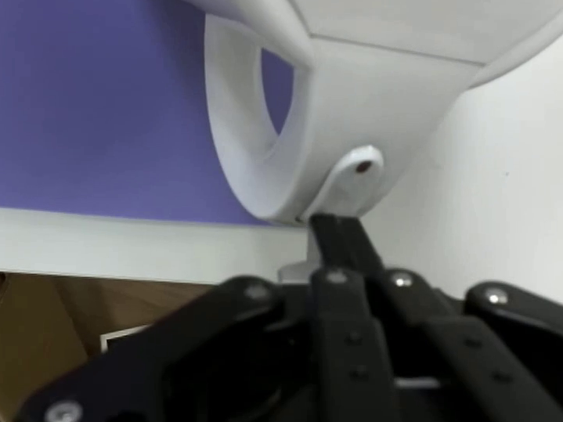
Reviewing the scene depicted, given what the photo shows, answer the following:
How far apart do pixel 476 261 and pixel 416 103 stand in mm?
337

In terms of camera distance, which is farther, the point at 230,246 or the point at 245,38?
the point at 230,246

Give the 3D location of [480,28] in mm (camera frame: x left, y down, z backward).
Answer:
(-47, -44, -140)

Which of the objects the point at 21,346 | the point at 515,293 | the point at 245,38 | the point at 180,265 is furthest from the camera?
the point at 21,346

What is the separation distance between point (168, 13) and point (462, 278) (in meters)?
0.303

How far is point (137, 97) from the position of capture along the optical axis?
0.305 metres

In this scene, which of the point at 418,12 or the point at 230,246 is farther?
the point at 230,246

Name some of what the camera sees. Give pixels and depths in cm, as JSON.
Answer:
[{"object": "handle", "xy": [373, 91], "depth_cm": 14.0}, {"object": "lever switch", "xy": [352, 178], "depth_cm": 15.8}]

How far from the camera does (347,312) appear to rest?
0.110m

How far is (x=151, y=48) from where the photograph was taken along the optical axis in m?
0.295

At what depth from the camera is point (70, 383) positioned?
0.296ft

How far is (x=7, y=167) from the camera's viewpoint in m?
0.296

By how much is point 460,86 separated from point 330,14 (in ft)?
0.143

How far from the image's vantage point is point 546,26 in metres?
0.149

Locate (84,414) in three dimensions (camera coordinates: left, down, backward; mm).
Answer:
(29, 30, -84)

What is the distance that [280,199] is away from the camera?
0.170 meters

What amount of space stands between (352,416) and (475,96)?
1.122ft

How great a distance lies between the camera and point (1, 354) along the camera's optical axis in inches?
27.43
